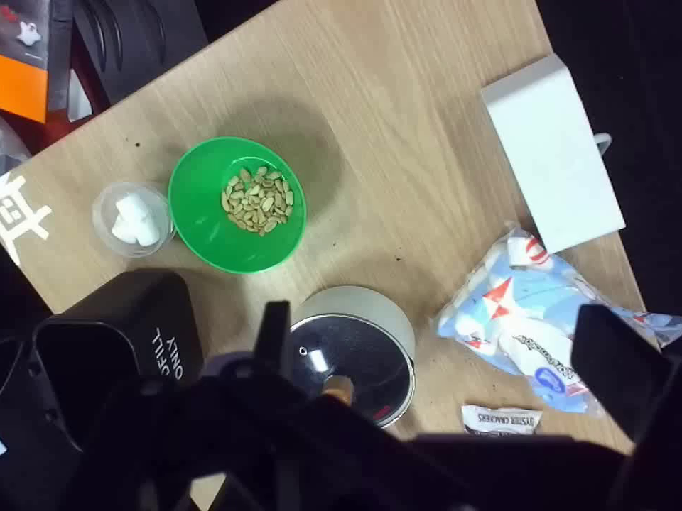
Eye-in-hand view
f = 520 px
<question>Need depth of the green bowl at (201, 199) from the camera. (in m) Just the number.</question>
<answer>0.610</answer>
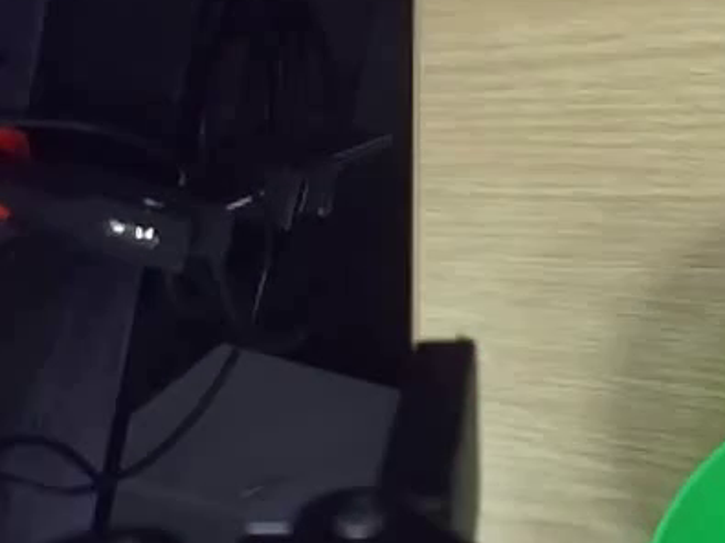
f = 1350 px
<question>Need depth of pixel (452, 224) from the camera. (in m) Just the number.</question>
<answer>0.461</answer>
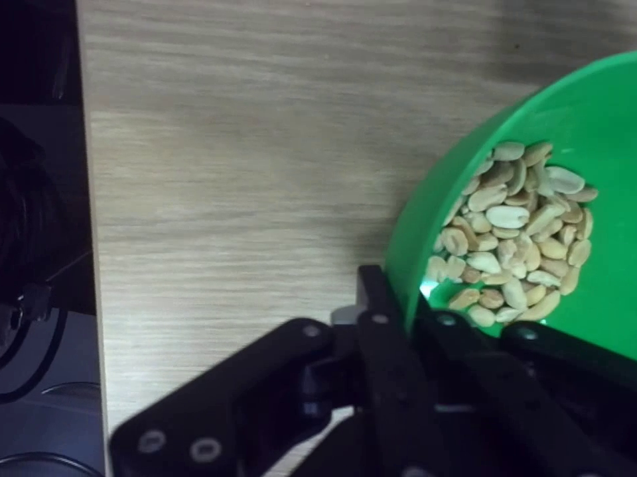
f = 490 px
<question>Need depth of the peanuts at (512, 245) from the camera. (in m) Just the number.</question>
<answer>0.202</answer>
